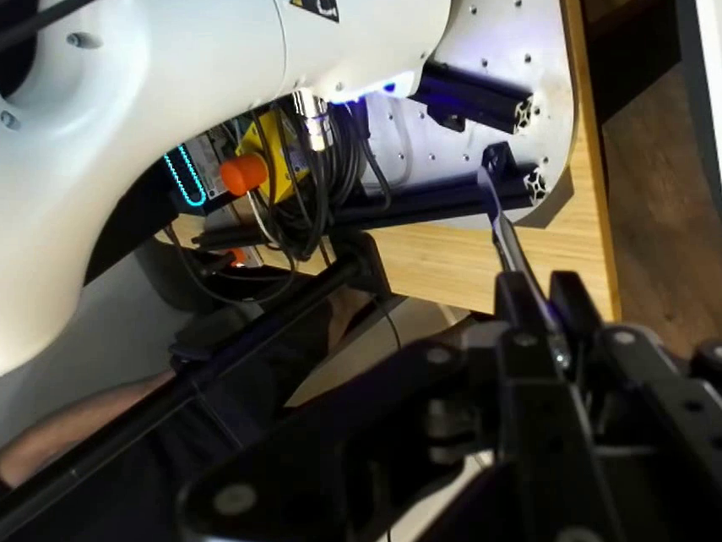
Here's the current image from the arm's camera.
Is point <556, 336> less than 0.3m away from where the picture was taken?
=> yes
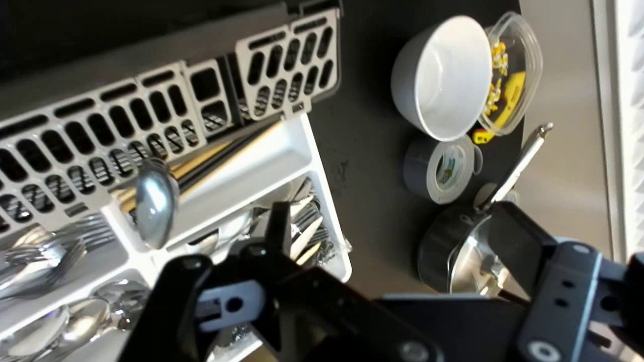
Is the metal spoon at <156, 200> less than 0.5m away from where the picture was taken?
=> yes
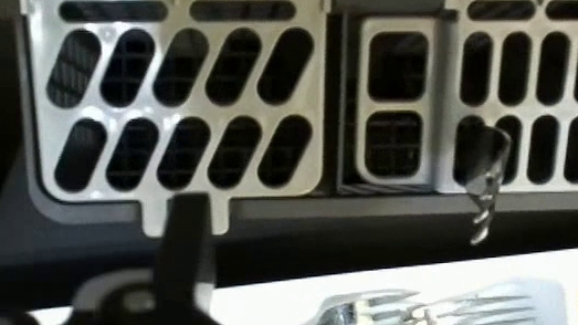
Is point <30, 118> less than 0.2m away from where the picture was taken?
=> no
